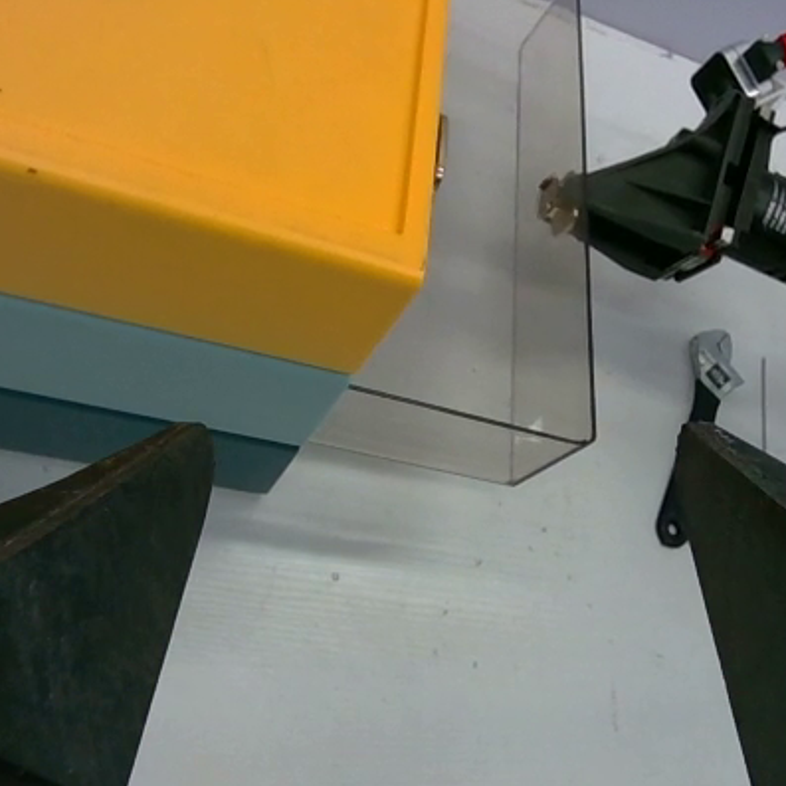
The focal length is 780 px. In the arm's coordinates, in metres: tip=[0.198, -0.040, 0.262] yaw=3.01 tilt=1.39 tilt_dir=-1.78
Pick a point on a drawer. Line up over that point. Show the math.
Drawer: pixel (139, 94)
Going straight down, the gripper lands at: (235, 635)
Offset right in the picture ~ -0.074 m
Offset up in the picture ~ 0.110 m
Picture right, in the arm's axes = (cos(yaw), sin(yaw)) = (cos(3.01), sin(3.01)) = (-0.991, 0.131)
Picture up, in the arm's axes = (-sin(yaw), cos(yaw)) = (-0.131, -0.991)
Move = offset right * picture right + offset up * picture up = -0.074 * (-0.991, 0.131) + 0.110 * (-0.131, -0.991) = (0.059, -0.119) m
New position = tip + move = (0.198, -0.040) + (0.059, -0.119) = (0.257, -0.159) m
Distance to move = sqrt(0.059**2 + (-0.119)**2) = 0.133 m
Lined up already (within 0.02 m)? 0.133 >= 0.02, so no
